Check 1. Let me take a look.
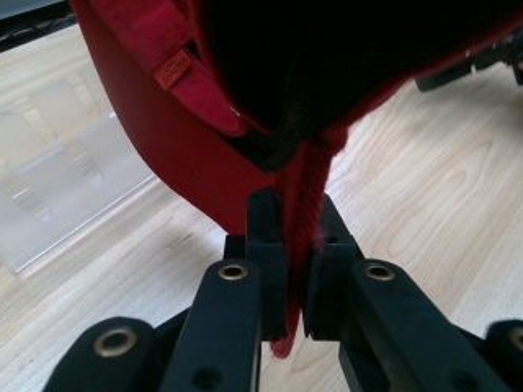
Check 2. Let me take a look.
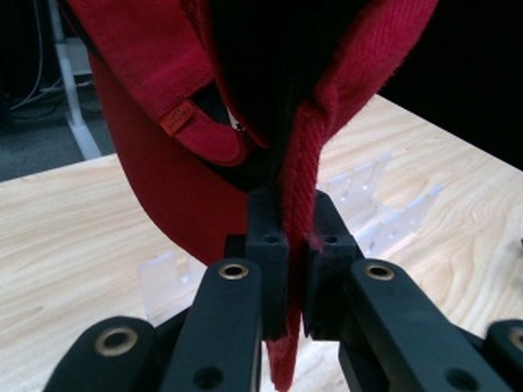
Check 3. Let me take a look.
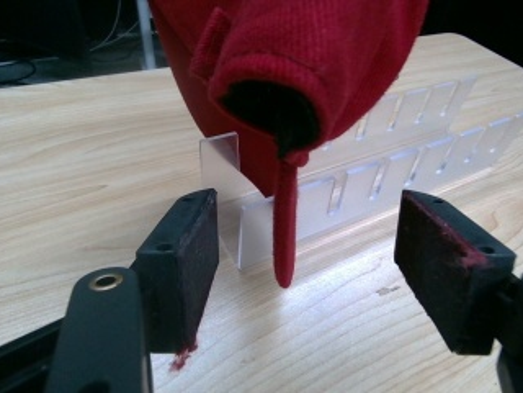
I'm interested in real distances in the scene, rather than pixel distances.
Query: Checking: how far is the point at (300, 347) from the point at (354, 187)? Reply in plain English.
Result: A straight line from the point at (300, 347) to the point at (354, 187) would be 4.4 in long.
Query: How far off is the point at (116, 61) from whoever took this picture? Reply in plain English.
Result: Along the camera's viewing axis, the point at (116, 61) is 65.9 in out.
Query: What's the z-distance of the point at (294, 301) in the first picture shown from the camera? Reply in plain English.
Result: Relative to the camera, the point at (294, 301) in the first picture shown sits at a depth of 3.5 in.
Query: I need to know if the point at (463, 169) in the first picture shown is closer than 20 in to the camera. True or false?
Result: true
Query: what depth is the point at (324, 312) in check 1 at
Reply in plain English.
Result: The camera is separated from the point at (324, 312) in check 1 by 3.2 in.
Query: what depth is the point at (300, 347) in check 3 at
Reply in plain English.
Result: As far as I can tell, the point at (300, 347) in check 3 is 8.4 in from the camera.
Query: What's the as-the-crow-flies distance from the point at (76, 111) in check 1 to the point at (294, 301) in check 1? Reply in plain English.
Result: The straight-line distance between the point at (76, 111) in check 1 and the point at (294, 301) in check 1 is 9.7 in.
